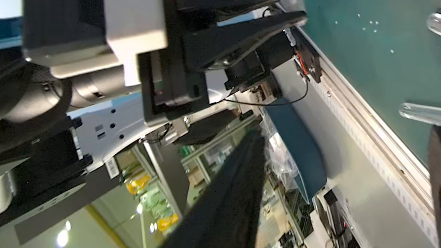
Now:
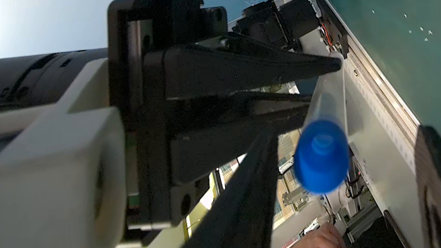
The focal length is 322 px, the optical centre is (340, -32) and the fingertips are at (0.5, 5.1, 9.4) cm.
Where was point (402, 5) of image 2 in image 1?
[356, 5]
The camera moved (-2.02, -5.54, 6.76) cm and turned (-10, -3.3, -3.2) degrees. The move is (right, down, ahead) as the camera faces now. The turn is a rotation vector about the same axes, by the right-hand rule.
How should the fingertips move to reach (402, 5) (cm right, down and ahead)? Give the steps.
Match in image 1: (356, 5)
Lens distortion: small
Corrected for the turn = (356, 5) rotated by (10, 3.3, 3.2) degrees = (374, -50)
Parallax in y = -50 - 5 = -55 px
Pixels from centre = -50 - (-32) = -18 px
Depth = (focal length * move down - pixels from centre * move ahead) / parallax = (322 * (-5.54) - (-18) * 6.76) / (-55) = (-1783.88 - (-121.68)) / (-55) = -1662.2 / (-55) = 30.2 cm
Right of the camera: about 5.8 cm
Down from the camera: about 3.2 cm
From the fingertips = (right, down, depth) - fingertips = (5.8, 3.2, 30.2) - (0.5, 5.1, 9.4) = (5.3, -1.9, 20.8) cm
Is that point where the fingertips would close? no
